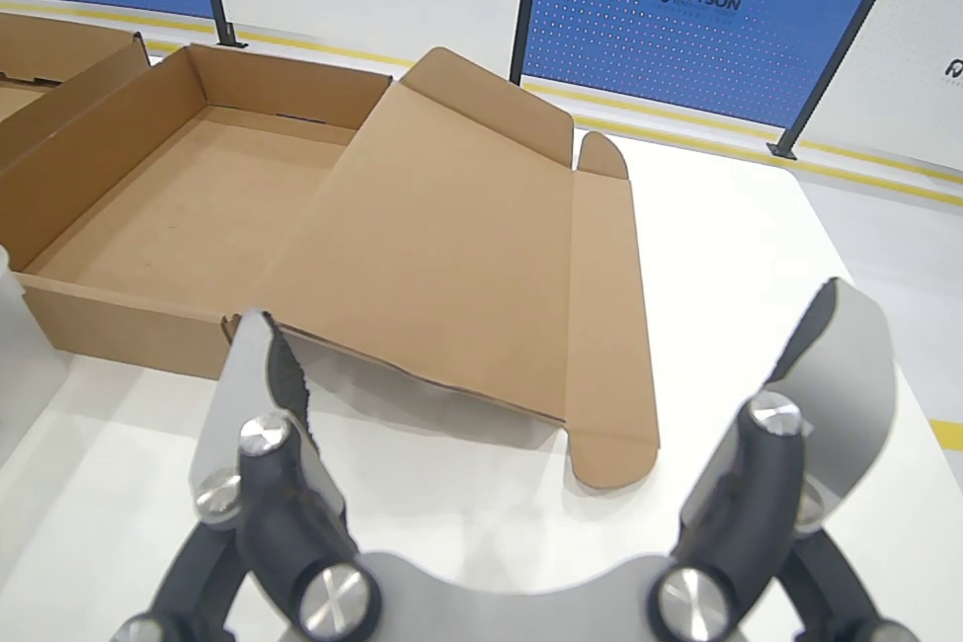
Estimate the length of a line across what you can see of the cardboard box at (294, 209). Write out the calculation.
True size ≈ 48.2 cm
Edges: (38, 143), (642, 299)
Size in pixels = √((642 − 38)² + (299 − 143)²) = 624 px
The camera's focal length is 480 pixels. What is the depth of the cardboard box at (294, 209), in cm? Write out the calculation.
Distance from the camera = focal length × true size ÷ size in pixels = 480 × 48.2 ÷ 624 = 37.1 cm
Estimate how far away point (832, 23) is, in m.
2.02
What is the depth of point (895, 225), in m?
2.07
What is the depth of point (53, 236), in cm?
34.2
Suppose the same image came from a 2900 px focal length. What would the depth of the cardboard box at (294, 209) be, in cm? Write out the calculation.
Distance from the camera = focal length × true size ÷ size in pixels = 2900 × 48.2 ÷ 624 = 224.0 cm
